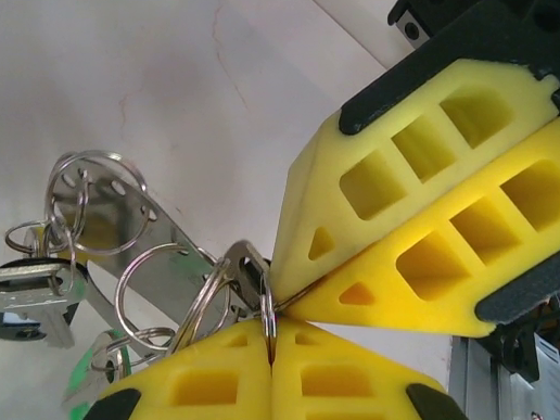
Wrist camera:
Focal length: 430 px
How far laterally do the gripper fingers have to travel to be aligned with the silver key seen at <38, 292>? I need it in inches.
Answer:
2 in to the left
